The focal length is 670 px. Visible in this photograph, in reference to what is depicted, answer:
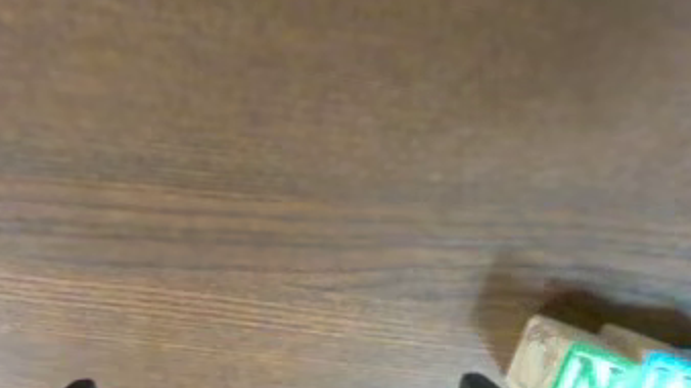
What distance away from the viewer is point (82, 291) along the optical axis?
0.796 feet

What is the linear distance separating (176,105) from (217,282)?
0.069 m

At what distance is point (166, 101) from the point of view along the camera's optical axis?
239 millimetres

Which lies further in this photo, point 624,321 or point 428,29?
point 624,321

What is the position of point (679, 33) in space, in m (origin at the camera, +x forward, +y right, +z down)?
(0.271, 0.130, -0.063)

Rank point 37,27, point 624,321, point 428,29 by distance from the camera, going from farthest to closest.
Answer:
point 624,321, point 428,29, point 37,27

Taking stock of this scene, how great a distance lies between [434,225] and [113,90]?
13.2cm

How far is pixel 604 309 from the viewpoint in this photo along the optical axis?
0.281 m

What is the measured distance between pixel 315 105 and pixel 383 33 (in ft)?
0.121

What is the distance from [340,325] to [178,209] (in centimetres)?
7.7

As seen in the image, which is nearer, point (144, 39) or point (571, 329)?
point (144, 39)

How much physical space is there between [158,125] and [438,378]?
149 millimetres

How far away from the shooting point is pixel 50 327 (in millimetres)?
242

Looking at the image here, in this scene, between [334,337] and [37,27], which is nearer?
[37,27]

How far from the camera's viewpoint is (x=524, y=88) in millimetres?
262

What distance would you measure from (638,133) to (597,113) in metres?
0.019

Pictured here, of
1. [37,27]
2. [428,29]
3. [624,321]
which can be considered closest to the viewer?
[37,27]

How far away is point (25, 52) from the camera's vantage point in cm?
22.8

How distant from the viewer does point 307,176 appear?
252 millimetres

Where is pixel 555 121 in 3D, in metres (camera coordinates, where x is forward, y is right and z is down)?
(0.266, 0.081, -0.028)

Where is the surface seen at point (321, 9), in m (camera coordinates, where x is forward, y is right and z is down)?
(0.245, -0.009, -0.069)

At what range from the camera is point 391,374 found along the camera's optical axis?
268 millimetres

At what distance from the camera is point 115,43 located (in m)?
0.233
